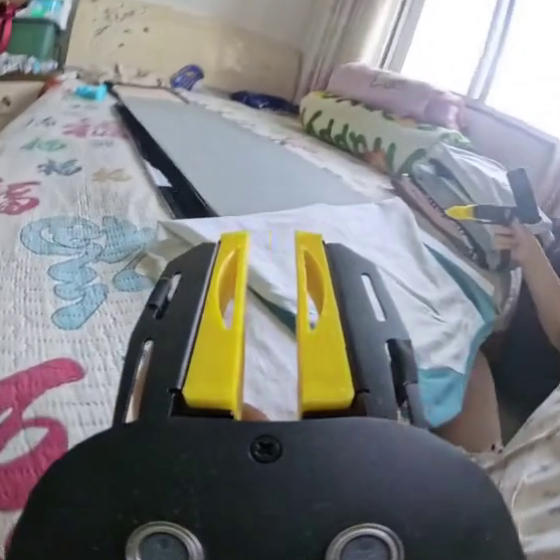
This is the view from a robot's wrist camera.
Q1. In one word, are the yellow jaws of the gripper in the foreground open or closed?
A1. Open

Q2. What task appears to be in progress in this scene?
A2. A person appears to be using hand-held grippers to handle a white and teal garment or cloth on a bed, possibly to fold it.

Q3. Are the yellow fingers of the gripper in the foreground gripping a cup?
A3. No, the gripper is not holding a cup.

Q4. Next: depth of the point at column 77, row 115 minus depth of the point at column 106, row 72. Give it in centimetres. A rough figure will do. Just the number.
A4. -84

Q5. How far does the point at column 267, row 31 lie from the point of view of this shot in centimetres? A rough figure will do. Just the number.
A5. 312

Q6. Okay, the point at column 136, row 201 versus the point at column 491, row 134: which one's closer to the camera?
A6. point at column 136, row 201

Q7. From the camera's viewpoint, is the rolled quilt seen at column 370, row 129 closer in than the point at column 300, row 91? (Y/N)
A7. Y.

